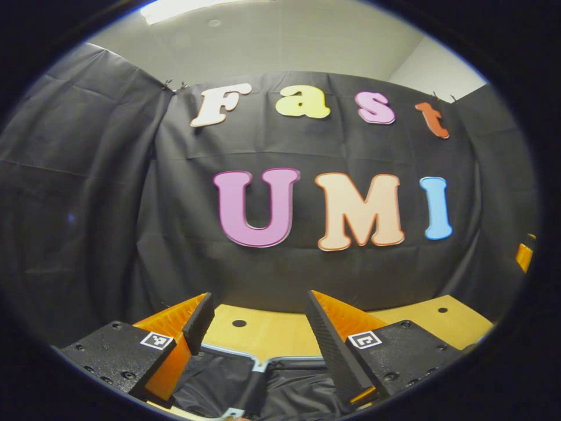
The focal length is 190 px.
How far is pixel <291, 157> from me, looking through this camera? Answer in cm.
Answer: 65cm
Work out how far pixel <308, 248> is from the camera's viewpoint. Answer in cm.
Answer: 62cm
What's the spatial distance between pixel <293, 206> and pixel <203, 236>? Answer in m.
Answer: 0.36m
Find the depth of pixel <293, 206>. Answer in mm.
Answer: 626mm
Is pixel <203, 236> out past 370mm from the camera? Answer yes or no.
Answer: yes
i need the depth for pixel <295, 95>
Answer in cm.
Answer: 70cm
